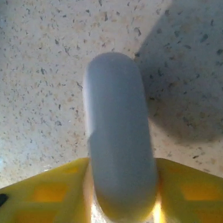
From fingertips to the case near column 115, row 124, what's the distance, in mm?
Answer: roughly 27 millimeters
